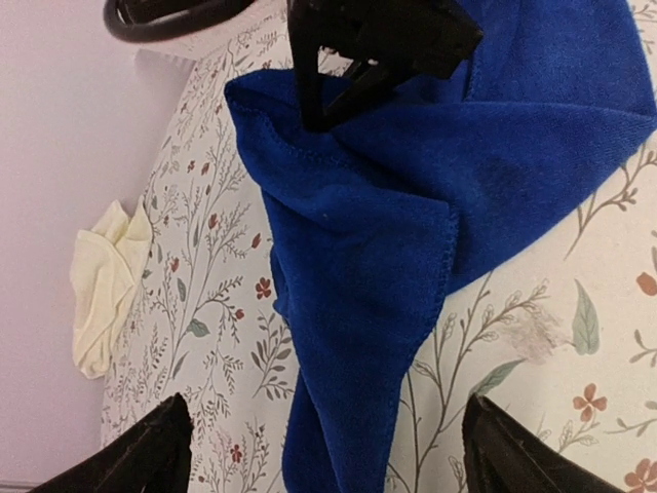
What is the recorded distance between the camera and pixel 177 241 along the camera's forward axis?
0.353 metres

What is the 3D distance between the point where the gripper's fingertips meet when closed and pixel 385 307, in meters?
0.071

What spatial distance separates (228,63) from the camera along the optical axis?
1.325ft

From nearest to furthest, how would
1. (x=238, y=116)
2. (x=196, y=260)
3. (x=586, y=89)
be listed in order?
(x=586, y=89), (x=238, y=116), (x=196, y=260)

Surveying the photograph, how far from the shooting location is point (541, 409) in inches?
4.64

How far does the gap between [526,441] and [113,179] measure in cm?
54.7

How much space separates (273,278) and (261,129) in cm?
9.7

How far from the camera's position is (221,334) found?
0.265 metres

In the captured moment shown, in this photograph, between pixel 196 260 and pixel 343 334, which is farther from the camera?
pixel 196 260

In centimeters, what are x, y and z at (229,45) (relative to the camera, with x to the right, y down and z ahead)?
(-13.4, -27.4, 42.3)

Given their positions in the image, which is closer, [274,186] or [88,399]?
[274,186]

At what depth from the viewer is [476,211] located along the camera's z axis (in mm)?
145

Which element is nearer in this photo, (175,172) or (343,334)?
(343,334)

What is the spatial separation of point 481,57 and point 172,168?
1.255ft

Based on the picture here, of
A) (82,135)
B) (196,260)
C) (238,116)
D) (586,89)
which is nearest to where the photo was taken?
(586,89)

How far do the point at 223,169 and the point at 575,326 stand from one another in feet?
1.017

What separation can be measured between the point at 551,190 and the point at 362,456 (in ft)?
0.480

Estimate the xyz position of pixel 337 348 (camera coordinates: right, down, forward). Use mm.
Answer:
(5, 48, 153)

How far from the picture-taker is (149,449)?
0.068 metres

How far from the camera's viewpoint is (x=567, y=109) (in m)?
0.119

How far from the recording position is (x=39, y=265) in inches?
14.75

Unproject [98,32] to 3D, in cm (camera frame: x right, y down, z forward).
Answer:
(-34.6, -31.9, 38.8)

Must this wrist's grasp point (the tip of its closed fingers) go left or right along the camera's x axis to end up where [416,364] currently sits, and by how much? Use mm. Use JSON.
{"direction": "right", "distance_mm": 44}

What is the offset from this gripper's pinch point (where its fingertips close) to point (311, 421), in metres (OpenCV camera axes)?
(-0.008, 0.044, 0.077)

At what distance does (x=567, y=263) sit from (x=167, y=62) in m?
0.593

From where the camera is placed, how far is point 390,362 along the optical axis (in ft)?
0.500

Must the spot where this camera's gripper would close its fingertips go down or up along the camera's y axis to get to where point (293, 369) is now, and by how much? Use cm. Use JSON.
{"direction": "down", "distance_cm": 2.8}
